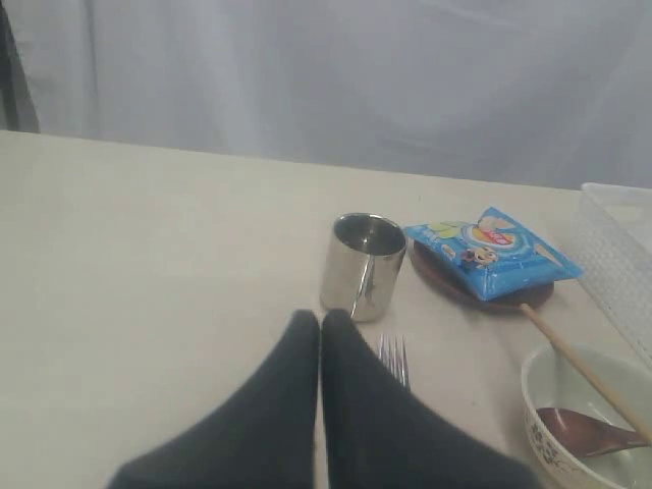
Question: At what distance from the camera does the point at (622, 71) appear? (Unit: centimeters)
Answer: Roughly 107.0 cm.

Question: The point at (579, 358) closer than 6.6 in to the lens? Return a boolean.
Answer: false

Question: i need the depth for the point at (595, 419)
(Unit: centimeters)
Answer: That's 36.6 cm.

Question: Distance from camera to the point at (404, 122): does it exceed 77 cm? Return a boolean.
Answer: true

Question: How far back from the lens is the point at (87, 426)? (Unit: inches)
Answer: Roughly 13.4 in from the viewpoint.

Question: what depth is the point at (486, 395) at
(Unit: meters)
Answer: Estimated at 0.417 m.

